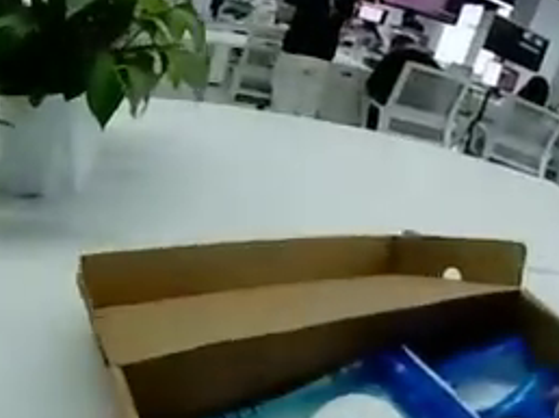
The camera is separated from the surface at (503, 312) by 0.306 m.
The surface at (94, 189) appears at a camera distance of 0.548 m.
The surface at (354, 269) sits 0.426 m from the camera.
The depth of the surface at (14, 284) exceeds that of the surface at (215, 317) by 0.096 m.
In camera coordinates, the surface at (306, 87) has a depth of 2.886 m.
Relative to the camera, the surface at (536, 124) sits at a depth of 3.018 m.
